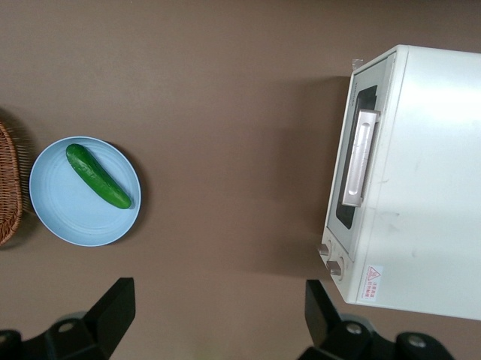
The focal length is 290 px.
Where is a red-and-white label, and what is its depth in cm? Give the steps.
Position in the image: (370, 283)
Edges: (367, 300), (375, 266)
Span in the image = √((375 − 367)² + (300 − 266)²) = 35 px
True span ≈ 5.2 cm
Depth = focal length × true span ÷ span in the image = 290 × 5.2 ÷ 35 = 43.1 cm
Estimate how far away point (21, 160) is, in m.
0.591
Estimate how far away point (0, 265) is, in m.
0.632
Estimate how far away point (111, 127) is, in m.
0.579
